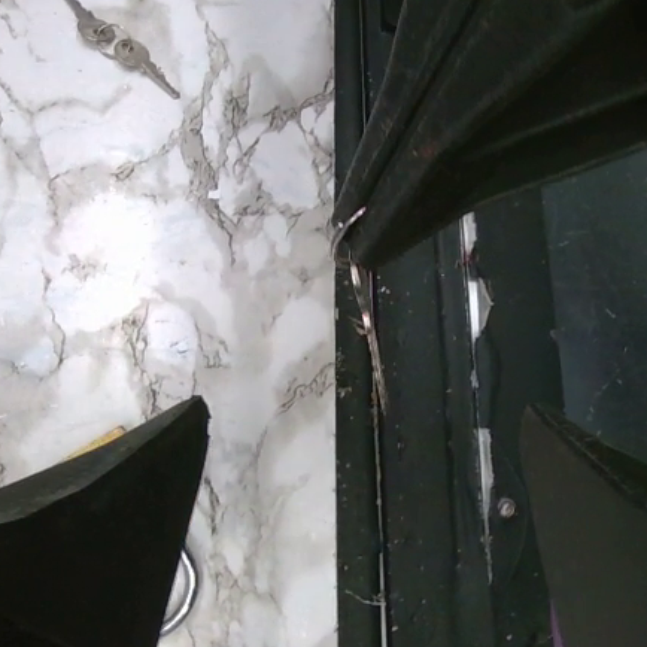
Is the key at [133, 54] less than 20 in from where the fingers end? yes
